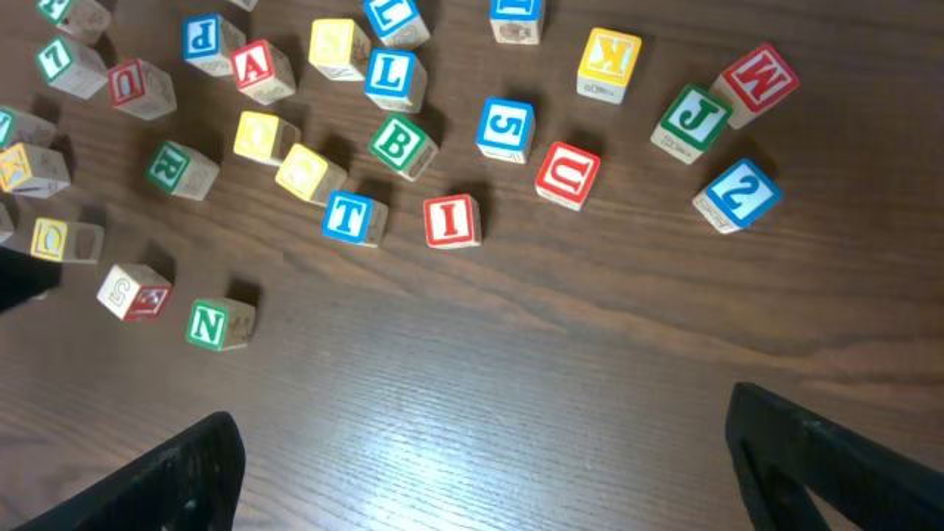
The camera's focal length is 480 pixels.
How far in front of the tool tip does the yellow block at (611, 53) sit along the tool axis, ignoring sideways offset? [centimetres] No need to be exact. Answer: 23 cm.
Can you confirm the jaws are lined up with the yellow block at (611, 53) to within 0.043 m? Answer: No.
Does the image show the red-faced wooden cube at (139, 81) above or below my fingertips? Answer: Above.
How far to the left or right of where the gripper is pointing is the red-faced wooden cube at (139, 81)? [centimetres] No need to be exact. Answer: Left 24 cm.
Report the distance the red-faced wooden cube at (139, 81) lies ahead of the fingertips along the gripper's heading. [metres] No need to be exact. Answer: 0.30 m.
